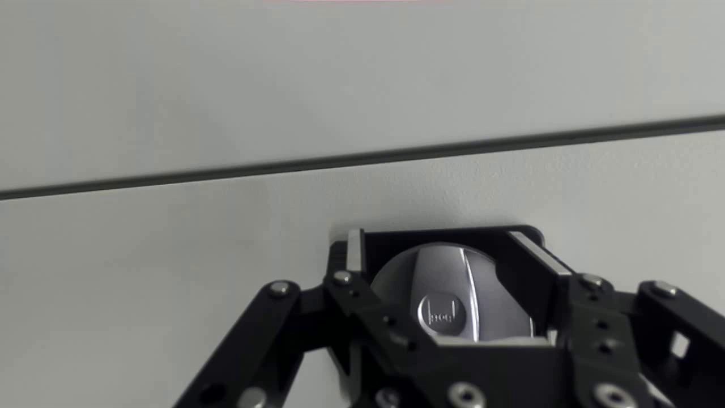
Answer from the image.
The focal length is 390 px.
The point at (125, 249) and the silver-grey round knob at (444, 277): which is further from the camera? The point at (125, 249).
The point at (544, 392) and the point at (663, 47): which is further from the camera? The point at (663, 47).
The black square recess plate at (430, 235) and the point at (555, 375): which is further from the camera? The black square recess plate at (430, 235).
